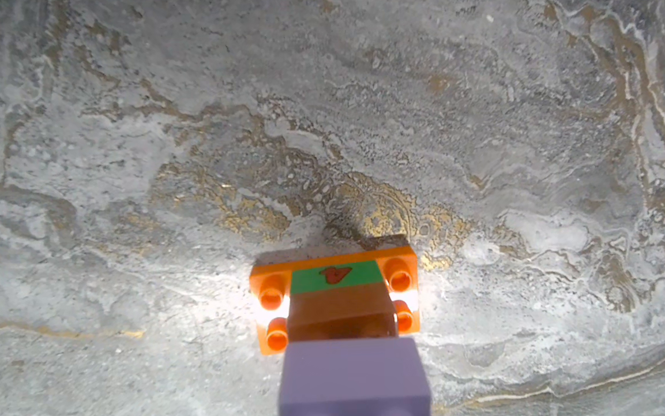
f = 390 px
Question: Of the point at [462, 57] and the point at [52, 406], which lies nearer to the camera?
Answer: Should be the point at [462, 57].

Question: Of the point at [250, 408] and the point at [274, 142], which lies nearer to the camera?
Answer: Should be the point at [274, 142].

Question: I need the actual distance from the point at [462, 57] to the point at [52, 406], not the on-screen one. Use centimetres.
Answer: That's roughly 20.3 cm.

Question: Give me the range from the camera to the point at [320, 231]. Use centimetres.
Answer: Somewhere near 14.9 cm.

